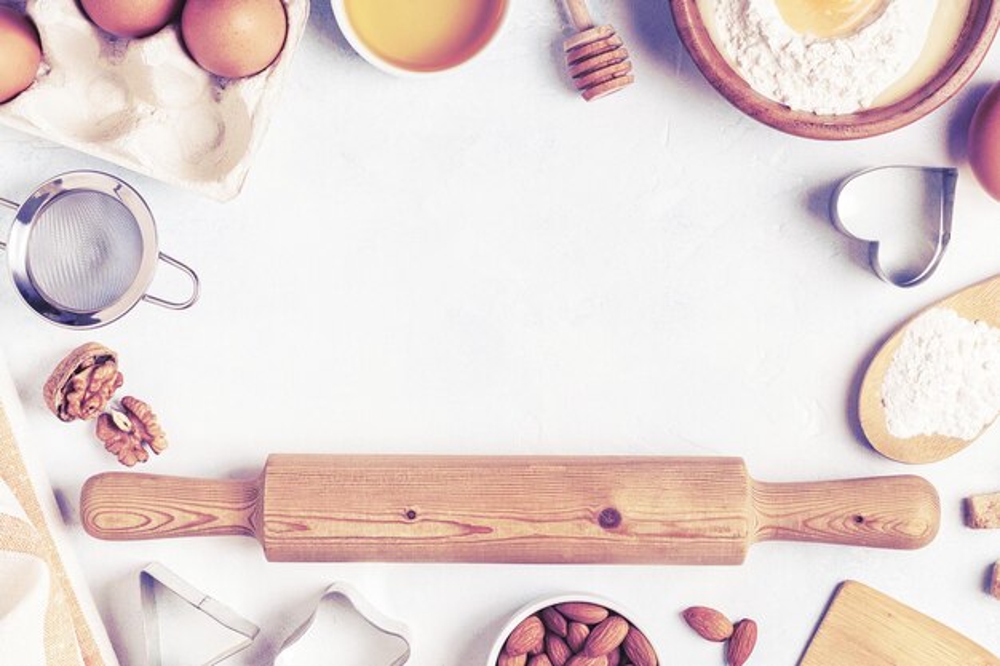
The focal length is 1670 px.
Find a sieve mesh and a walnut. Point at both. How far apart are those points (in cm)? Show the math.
Sieve mesh: at (83, 251), depth ≈ 73.9 cm
Walnut: at (83, 382), depth ≈ 74.2 cm
Gap across the image ≈ 5.8 cm
Depth gap = 74.2 − 73.9 = 0.3 cm
Total distance = √(gap across the image² + depth gap²) = √(5.8² + 0.3²) = 5.8 cm
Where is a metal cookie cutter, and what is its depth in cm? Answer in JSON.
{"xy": [898, 218], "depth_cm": 74.3}
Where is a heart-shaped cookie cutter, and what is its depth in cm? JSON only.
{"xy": [928, 230], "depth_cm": 74.4}
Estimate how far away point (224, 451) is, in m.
0.766
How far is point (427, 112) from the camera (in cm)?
75.1
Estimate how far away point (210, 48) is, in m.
0.694
